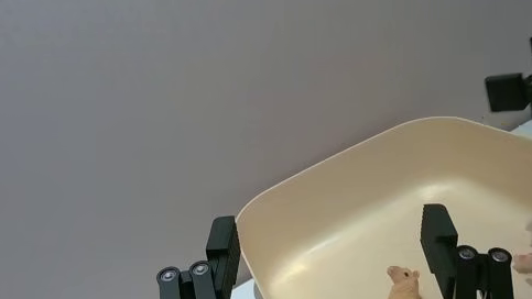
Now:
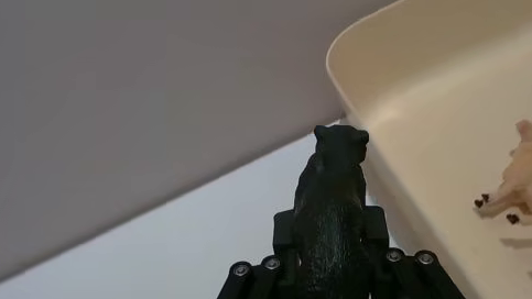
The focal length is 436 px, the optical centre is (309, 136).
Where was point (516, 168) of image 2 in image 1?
out of view
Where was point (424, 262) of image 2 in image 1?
on the gripper
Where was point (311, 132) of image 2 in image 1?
hidden
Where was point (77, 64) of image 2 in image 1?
[15, 245]
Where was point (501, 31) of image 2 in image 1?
[384, 192]
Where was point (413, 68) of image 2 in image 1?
[314, 229]
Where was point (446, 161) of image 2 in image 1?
out of view
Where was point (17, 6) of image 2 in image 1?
out of view
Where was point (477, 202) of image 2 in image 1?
out of view
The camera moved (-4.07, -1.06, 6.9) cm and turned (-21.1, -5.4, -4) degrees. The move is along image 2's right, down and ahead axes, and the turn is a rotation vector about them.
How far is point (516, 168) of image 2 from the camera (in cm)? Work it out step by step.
In image 1: out of view, so can't triangulate
Depth ~ 25.6 cm
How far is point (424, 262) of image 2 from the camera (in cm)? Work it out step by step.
In image 1: it moves with the camera, so can't triangulate
Depth ~ 14.9 cm
